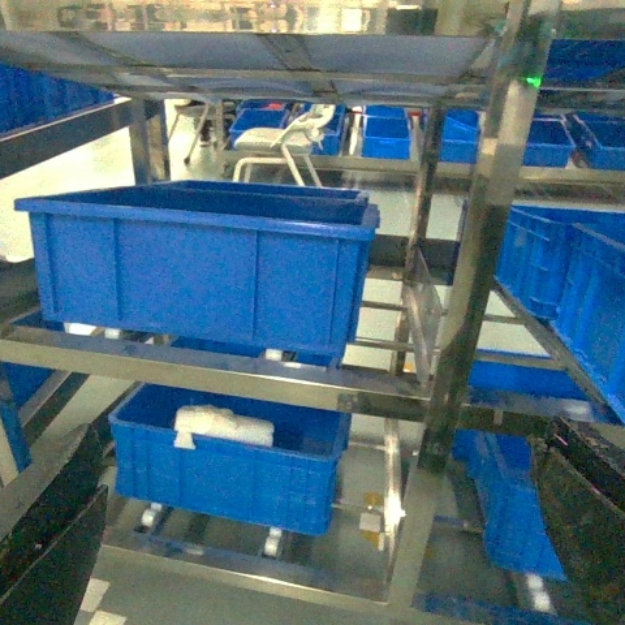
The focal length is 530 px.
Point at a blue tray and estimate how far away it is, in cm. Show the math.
Pixel: (176, 254)
Edge pixels: (33, 234), (363, 276)
Apparent size = sqrt((363 - 33)^2 + (276 - 234)^2) = 333 px
Actual size: about 44.3 cm
Depth = focal length * actual size / apparent size = 530 * 44.3 / 333 = 70.5 cm
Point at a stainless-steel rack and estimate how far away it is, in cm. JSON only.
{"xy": [470, 55], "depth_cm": 53.4}
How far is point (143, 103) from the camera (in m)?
1.232
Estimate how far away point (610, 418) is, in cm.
59.7
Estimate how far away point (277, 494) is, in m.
0.913
